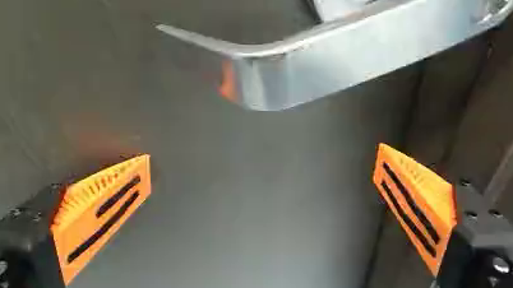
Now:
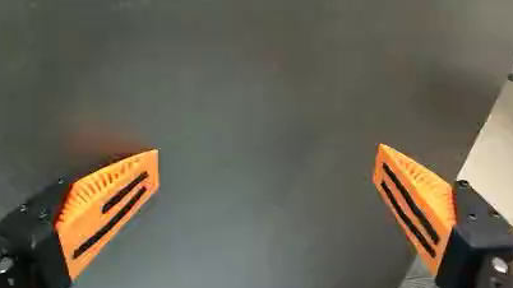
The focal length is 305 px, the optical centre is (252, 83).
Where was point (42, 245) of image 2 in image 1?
on the gripper
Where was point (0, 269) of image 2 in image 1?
on the gripper
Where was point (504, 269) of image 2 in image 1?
on the gripper
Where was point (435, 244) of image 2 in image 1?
on the gripper
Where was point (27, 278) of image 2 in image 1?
on the gripper
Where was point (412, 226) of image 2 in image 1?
on the gripper
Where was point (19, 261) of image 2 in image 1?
on the gripper
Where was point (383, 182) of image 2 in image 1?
on the gripper
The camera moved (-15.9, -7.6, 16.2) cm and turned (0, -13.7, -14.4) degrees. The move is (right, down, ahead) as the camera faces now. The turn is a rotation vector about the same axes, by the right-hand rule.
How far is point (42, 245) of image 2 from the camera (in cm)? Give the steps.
Same point in image 1: it moves with the camera, so can't triangulate
Depth ~ 10.6 cm
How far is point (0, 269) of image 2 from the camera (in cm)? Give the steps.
Same point in image 1: it moves with the camera, so can't triangulate
Depth ~ 9.9 cm
